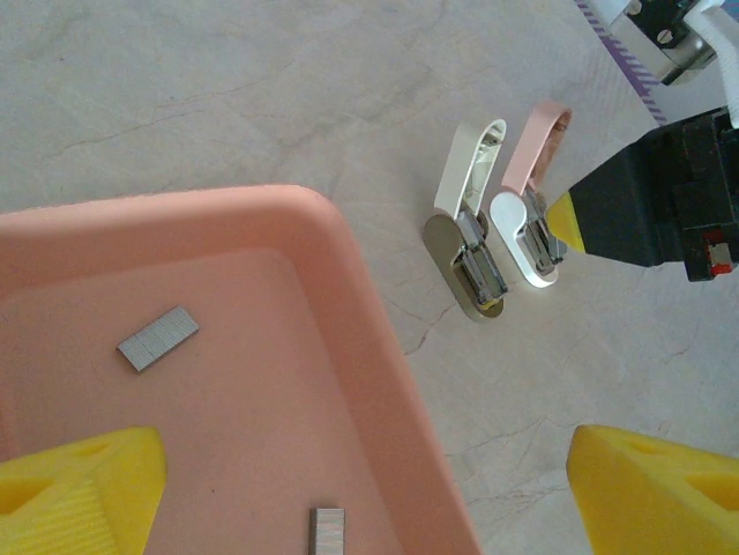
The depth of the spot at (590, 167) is 390mm.
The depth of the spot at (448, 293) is 256mm.
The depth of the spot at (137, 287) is 176mm.
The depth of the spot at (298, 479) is 179mm.
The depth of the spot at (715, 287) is 418mm.
